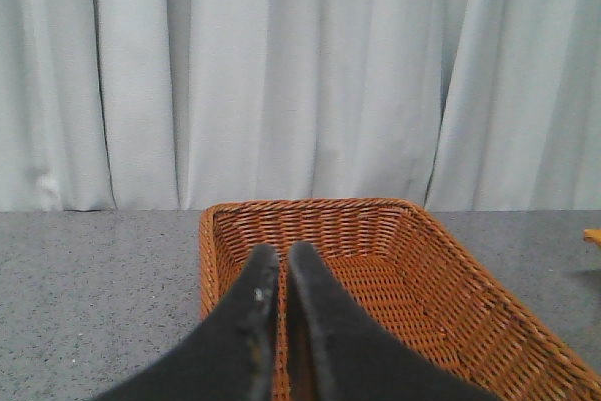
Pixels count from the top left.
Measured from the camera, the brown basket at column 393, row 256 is 533 millimetres away.
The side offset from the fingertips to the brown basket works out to 126 millimetres right.
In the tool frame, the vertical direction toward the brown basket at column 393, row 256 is down.
